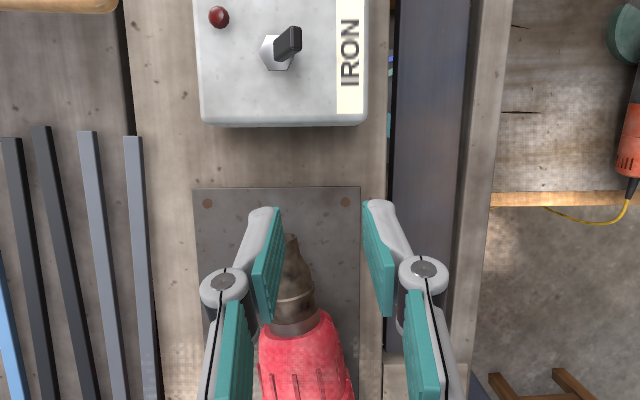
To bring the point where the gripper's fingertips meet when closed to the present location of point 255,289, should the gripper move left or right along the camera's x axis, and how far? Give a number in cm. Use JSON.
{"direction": "left", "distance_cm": 2.3}

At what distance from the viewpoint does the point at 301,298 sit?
0.206 metres

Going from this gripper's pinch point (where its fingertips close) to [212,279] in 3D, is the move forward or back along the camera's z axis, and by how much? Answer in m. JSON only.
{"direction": "back", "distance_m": 0.034}

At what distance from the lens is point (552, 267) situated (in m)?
1.062

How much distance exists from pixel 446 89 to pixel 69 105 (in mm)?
284

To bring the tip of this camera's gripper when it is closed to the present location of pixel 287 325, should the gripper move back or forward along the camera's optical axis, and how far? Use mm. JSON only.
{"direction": "forward", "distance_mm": 72}

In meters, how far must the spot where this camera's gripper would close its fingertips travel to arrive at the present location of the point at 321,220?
0.114

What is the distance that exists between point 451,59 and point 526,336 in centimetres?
120.3

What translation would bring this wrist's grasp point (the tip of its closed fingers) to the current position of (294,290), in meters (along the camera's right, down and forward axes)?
(-0.018, 0.039, 0.070)

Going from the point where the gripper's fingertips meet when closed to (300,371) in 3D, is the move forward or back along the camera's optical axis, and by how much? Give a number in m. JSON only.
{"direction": "forward", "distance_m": 0.066}

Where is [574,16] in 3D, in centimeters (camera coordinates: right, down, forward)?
(38.9, -28.1, 49.2)

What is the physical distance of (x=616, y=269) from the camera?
41.78 inches

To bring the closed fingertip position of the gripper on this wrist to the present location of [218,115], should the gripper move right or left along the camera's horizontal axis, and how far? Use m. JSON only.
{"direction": "left", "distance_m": 0.063}

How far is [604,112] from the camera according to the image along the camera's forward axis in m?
0.516

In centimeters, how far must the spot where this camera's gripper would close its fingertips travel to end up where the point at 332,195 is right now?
11.3

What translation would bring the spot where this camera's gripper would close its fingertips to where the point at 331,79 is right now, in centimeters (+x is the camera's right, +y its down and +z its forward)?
(0.6, -9.1, 5.8)

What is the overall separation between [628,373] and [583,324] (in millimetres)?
259

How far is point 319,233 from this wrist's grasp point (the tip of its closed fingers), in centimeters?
11.6

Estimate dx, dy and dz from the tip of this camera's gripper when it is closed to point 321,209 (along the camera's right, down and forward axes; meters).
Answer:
(0.000, -0.012, 0.113)

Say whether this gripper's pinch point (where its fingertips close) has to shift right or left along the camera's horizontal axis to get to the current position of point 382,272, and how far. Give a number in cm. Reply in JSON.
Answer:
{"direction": "right", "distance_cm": 1.9}
